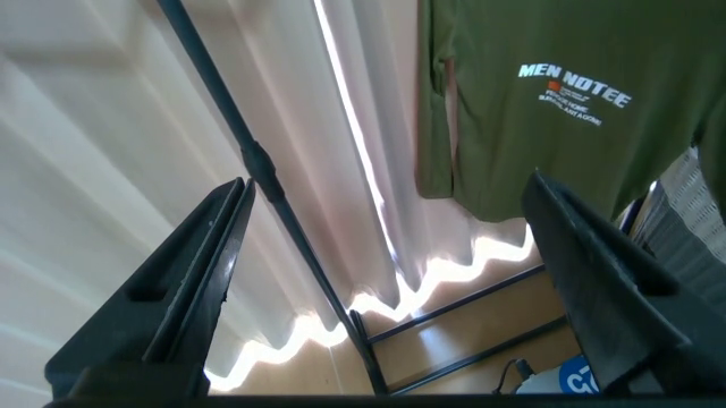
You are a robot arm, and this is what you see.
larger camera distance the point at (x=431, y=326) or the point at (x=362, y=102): The point at (x=431, y=326)
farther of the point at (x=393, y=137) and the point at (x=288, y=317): The point at (x=288, y=317)
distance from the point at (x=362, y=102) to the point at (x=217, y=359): 34.7 inches
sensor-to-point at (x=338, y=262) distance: 39.7 inches
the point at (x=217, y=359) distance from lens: 42.5 inches
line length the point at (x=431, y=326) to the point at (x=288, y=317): 16.6 inches
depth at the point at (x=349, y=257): 39.3 inches
